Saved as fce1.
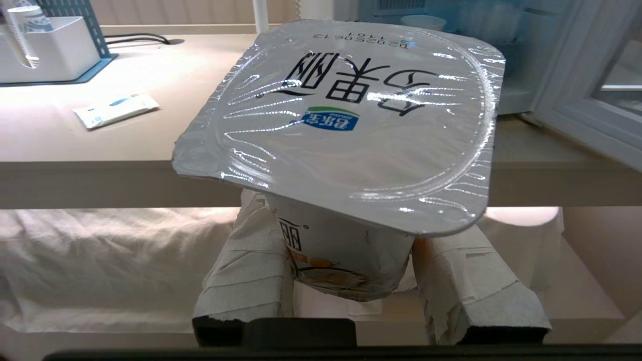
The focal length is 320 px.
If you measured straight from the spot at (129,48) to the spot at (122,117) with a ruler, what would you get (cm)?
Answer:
45.6
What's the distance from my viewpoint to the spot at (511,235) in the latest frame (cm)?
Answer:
73.8
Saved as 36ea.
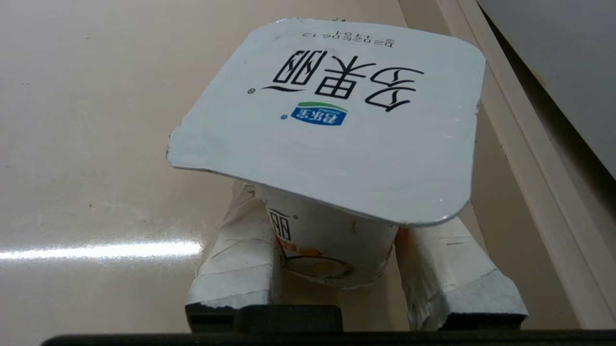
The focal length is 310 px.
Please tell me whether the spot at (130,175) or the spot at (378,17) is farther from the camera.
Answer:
spot at (378,17)
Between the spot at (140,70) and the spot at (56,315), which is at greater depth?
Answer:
spot at (140,70)
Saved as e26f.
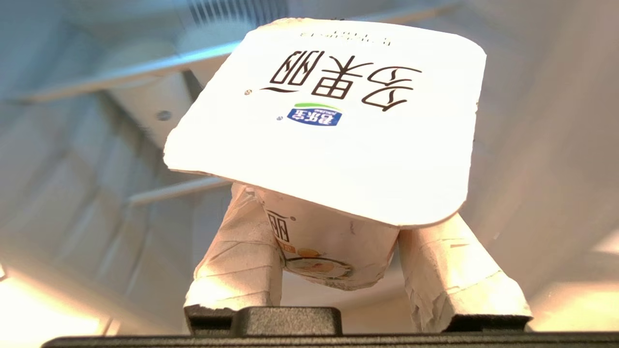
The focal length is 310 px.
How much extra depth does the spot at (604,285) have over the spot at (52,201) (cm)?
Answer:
16.9
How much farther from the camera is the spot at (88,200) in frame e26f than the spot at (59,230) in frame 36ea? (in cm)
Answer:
16.0
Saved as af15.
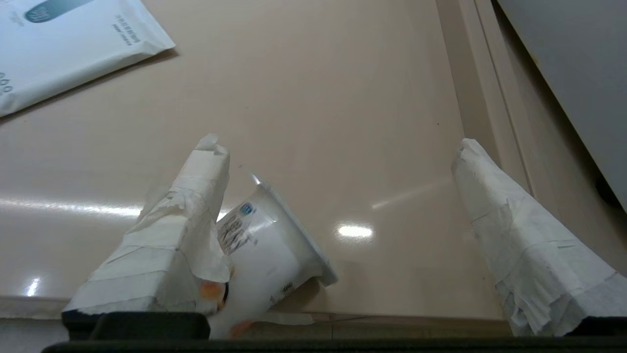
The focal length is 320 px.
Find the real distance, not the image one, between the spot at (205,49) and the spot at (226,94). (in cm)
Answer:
4.5
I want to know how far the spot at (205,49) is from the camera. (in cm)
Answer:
23.3
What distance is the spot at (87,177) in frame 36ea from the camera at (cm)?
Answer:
11.8
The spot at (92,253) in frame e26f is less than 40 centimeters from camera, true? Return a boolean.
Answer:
true
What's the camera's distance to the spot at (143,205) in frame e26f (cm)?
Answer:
34.0
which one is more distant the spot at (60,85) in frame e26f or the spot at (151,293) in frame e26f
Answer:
spot at (151,293) in frame e26f
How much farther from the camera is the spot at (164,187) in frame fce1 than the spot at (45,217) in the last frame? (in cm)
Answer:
34.8
